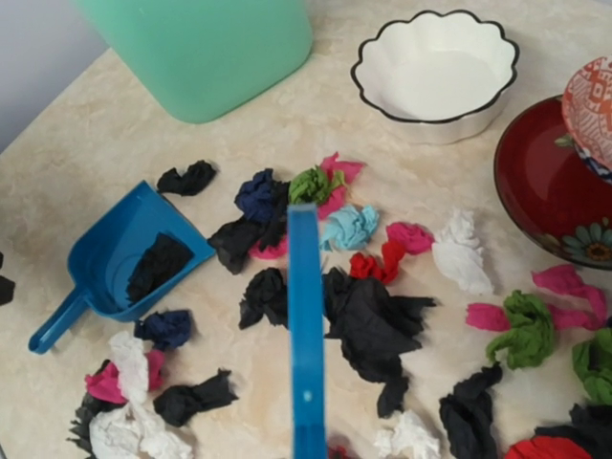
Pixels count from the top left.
Could you estimate how far the spot at (53, 31) is from the camera?
=> around 0.633 meters
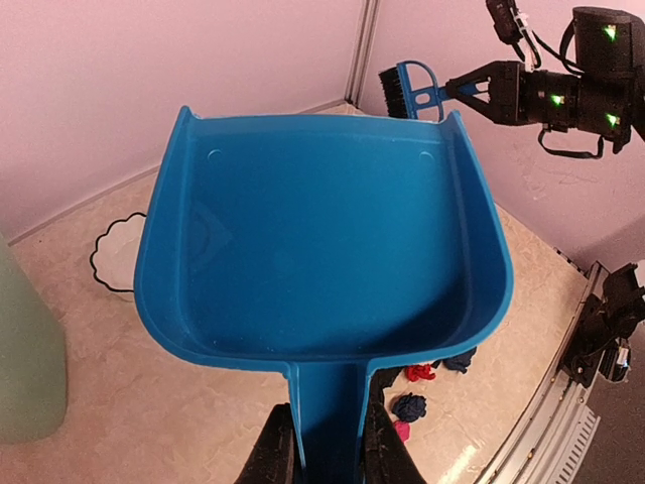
Could you estimate how far the spot at (170, 396) is from the camera?
=> around 0.363 meters
